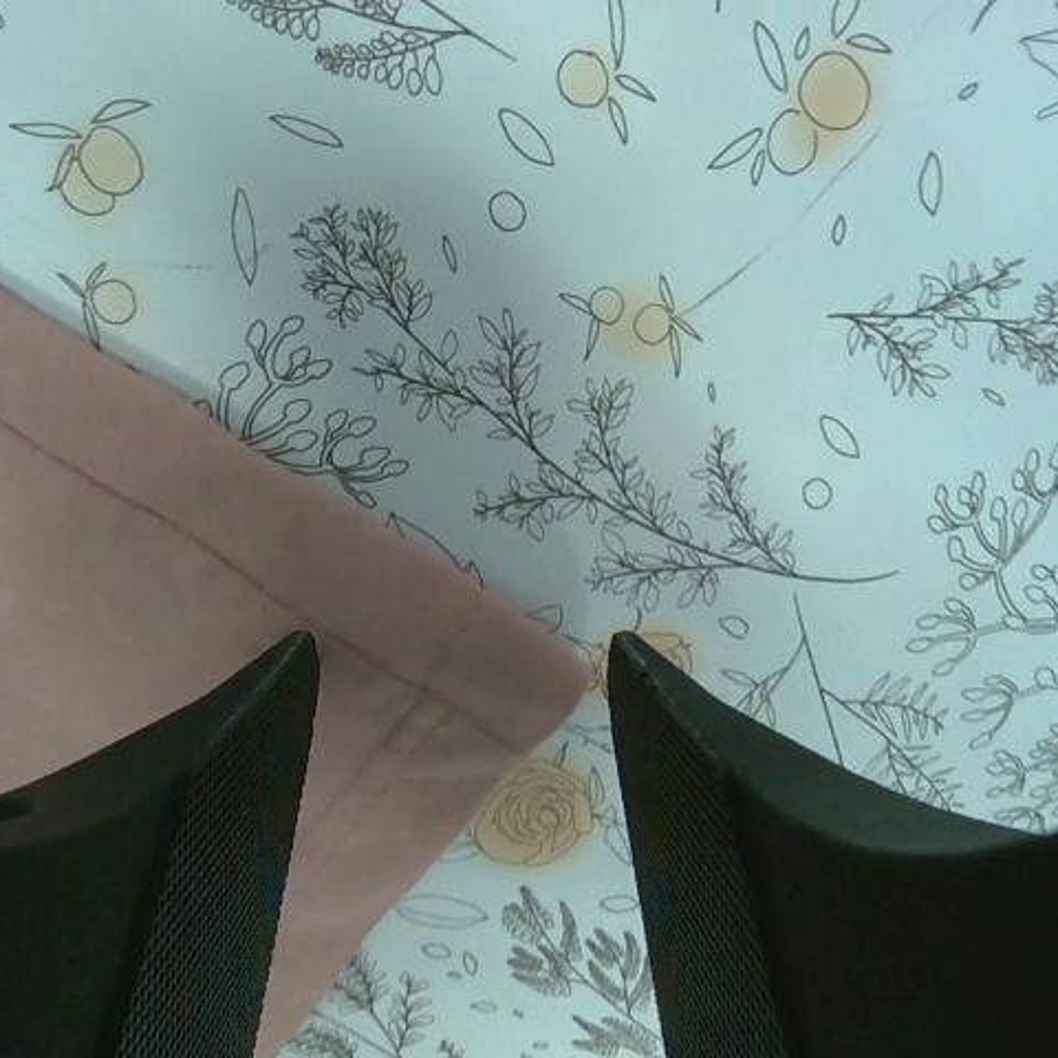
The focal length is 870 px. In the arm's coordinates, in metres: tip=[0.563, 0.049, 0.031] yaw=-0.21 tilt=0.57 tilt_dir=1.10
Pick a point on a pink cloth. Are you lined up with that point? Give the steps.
Pink cloth: at (23, 552)
Where the gripper would land: (448, 616)
Error right in the image ≈ -0.073 m
Error up in the image ≈ 0.017 m
Image right, in the arm's axes = (cos(yaw), sin(yaw)) = (cos(-0.21), sin(-0.21)) = (0.978, -0.208)
Image up, in the arm's axes = (-sin(yaw), cos(yaw)) = (0.208, 0.978)
Move = error right × image right + error up × image up = -0.073 × (0.978, -0.208) + 0.017 × (0.208, 0.978) = (-0.068, 0.032) m
Goal = tip + move = (0.563, 0.049) + (-0.068, 0.032) = (0.495, 0.081) m
Distance to move = √((-0.068)² + 0.032²) = 0.075 m
Lined up (within 0.02 m)? 0.075 ≥ 0.02, so no
